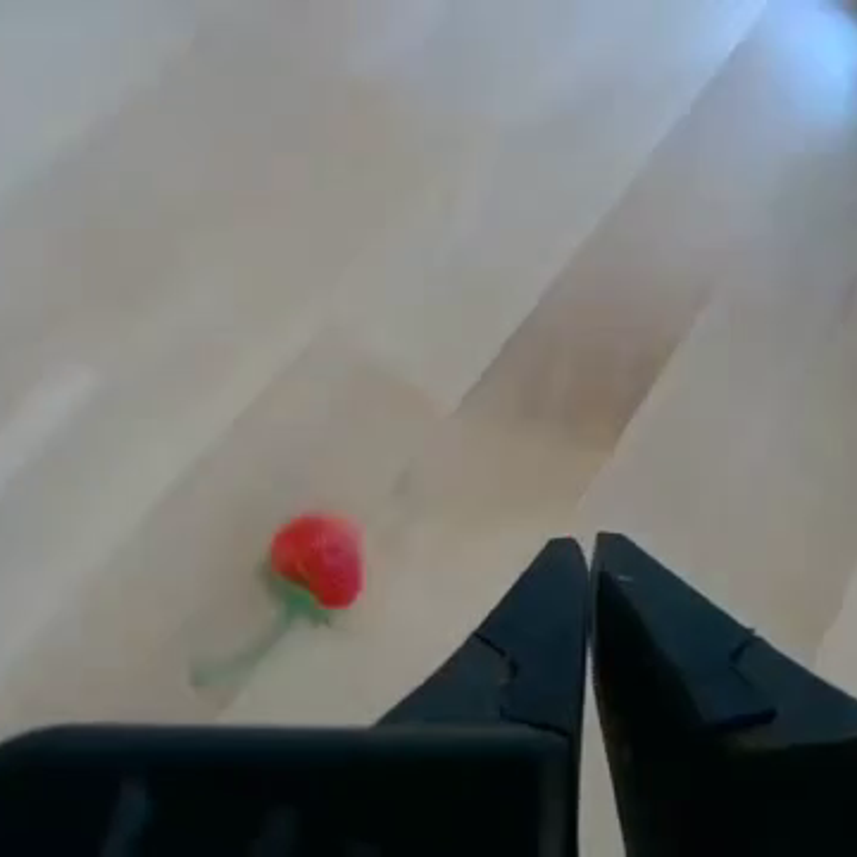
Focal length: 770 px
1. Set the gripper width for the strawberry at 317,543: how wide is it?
~2.4 cm
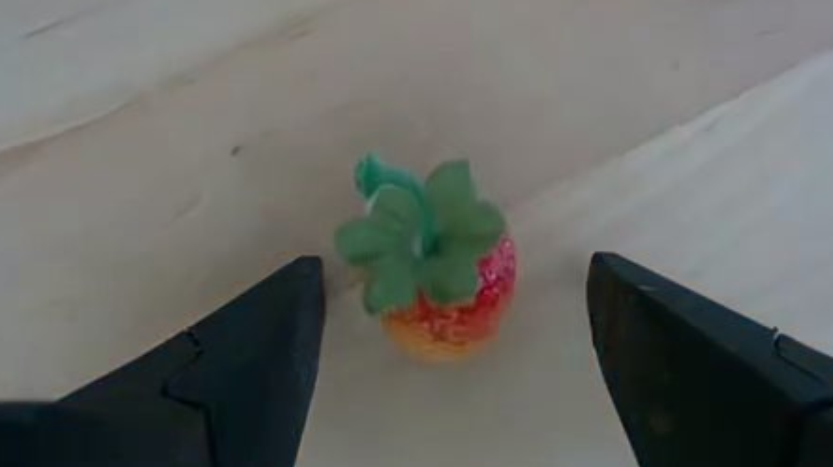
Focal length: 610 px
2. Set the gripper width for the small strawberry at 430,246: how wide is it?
~2.4 cm
